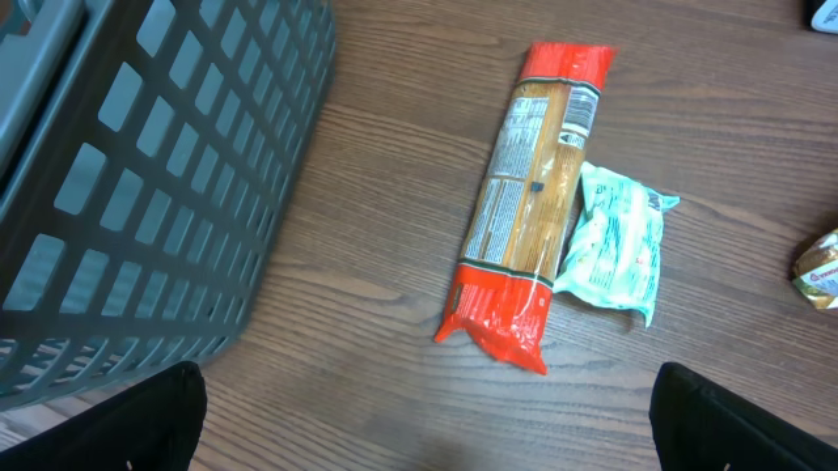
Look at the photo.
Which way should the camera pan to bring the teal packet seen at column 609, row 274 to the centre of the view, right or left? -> Right.
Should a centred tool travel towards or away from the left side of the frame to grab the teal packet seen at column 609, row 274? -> Away from.
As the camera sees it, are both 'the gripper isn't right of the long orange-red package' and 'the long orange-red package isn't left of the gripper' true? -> Yes.
